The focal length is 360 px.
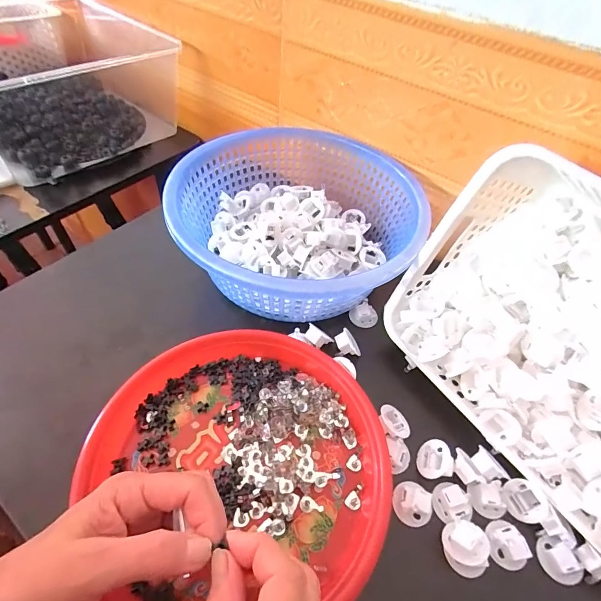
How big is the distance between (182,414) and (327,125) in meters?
0.408

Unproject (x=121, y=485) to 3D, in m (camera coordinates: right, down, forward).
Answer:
(-0.101, 0.105, 0.205)

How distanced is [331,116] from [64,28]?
1.818ft

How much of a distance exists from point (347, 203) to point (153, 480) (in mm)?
415

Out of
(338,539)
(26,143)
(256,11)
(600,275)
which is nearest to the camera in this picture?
(338,539)

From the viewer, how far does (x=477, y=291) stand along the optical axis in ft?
1.168

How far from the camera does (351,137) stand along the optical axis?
0.484 meters

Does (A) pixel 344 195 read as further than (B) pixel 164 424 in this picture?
Yes

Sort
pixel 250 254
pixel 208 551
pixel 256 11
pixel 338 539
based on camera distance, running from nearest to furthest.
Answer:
1. pixel 208 551
2. pixel 338 539
3. pixel 250 254
4. pixel 256 11

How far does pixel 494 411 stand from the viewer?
1.029ft

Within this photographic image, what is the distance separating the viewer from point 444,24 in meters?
0.355

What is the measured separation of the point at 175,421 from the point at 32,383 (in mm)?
148

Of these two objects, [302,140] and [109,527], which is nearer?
[109,527]

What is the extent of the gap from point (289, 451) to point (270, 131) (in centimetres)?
38.6

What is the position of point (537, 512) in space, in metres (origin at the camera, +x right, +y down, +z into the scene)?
(0.195, 0.174, 0.297)

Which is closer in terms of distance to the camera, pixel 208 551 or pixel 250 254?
pixel 208 551

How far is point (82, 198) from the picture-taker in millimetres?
533

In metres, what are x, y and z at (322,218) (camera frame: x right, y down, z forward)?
(0.028, -0.103, 0.459)

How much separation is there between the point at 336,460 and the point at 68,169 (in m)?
0.529

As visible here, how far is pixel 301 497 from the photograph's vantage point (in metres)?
0.295

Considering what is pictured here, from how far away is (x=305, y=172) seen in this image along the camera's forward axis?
20.14 inches

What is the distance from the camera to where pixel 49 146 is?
53.1 cm

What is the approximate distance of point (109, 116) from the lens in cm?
59.9
